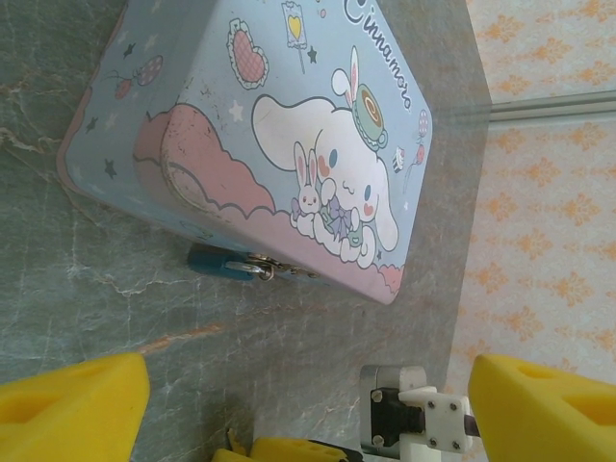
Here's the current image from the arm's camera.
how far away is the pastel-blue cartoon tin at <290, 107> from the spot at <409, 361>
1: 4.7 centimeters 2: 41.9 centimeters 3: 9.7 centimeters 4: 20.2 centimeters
2
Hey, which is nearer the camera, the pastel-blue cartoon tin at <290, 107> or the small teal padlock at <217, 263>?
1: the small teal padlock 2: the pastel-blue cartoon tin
2
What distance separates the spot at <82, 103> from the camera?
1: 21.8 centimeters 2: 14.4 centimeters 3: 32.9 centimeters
2
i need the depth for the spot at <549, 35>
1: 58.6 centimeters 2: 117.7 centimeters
1
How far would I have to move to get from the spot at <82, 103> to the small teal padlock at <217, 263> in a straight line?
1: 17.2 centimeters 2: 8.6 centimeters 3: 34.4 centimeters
2
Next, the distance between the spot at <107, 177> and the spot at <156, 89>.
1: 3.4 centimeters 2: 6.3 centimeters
1
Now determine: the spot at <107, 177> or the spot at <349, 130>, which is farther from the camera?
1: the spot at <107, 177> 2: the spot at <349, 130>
2
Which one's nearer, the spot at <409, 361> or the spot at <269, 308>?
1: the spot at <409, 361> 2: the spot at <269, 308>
2
